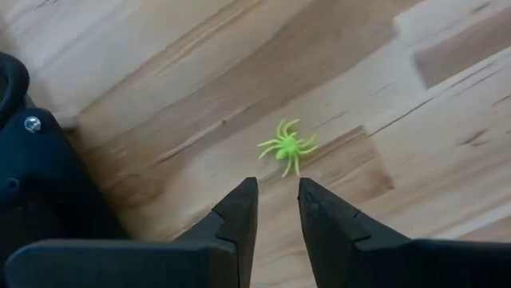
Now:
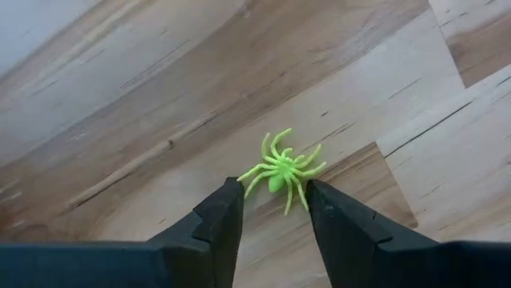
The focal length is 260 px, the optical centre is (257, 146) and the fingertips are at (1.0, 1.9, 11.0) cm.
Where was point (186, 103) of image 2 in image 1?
[235, 97]
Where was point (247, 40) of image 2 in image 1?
[275, 58]
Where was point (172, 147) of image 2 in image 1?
[225, 124]
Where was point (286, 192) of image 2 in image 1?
[287, 161]
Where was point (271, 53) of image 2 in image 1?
[290, 65]
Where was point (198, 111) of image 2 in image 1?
[242, 102]
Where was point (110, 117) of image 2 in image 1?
[185, 105]
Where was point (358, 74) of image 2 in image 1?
[349, 79]
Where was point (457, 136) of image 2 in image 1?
[421, 121]
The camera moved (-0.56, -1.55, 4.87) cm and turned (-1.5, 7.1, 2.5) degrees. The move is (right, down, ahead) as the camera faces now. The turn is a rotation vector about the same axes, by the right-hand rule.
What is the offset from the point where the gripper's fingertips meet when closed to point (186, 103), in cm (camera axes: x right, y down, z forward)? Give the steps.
In image 1: (235, 97)
Lens distortion: small, but the point shifts too little to triangulate reliably
Depth by eye ≈ 9.6 cm
Right of the camera = (x - centre x) × depth / focal length = (186 - 257) × 9.6 / 260 = -2.6 cm
Down from the camera = (y - centre y) × depth / focal length = (103 - 146) × 9.6 / 260 = -1.6 cm
From the fingertips = (right, down, depth) - fingertips = (-2.6, -1.6, 9.6) - (1.0, 1.9, 11.0) = (-3.6, -3.5, -1.4) cm
Between the fingers? no
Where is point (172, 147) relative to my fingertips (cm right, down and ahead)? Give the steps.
In image 1: (225, 124)
Lens distortion: small
With the camera's turn undone = (225, 124) rotated by (1.5, -7.1, -2.5) degrees = (190, 119)
Parallax in y = 119 - 147 = -28 px
Pixels from centre = 119 - 146 = -27 px
Depth = (focal length × move down - pixels from centre × move ahead) / parallax = (260 × (-1.55) - (-27) × 4.87) / (-28) = (-403 - (-131.49)) / (-28) = -271.51 / (-28) = 9.7 cm
Right of the camera = (x - centre x) × depth / focal length = (172 - 257) × 9.7 / 260 = -3.2 cm
Down from the camera = (y - centre y) × depth / focal length = (147 - 146) × 9.7 / 260 = 0.0 cm
From the fingertips = (right, down, depth) - fingertips = (-3.2, 0.0, 9.7) - (1.0, 1.9, 11.0) = (-4.2, -1.9, -1.3) cm
Between the fingers? no
